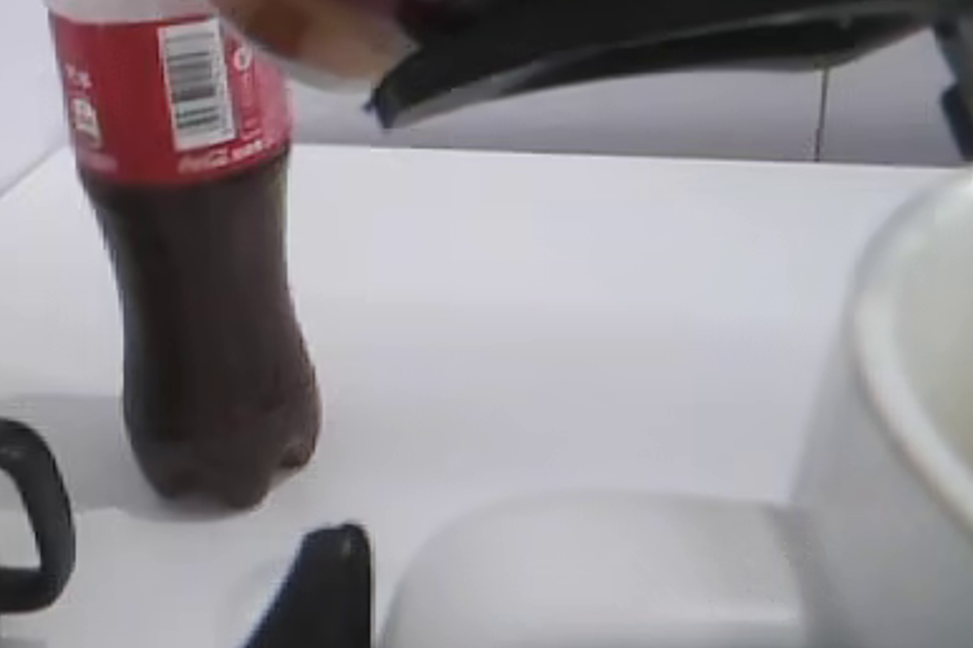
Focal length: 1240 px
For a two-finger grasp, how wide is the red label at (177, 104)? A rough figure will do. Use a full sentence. The breadth of the red label at (177, 104) is about 59 millimeters.
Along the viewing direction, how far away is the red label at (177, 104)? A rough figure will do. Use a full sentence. The distance from the camera to the red label at (177, 104) is 316 millimeters.
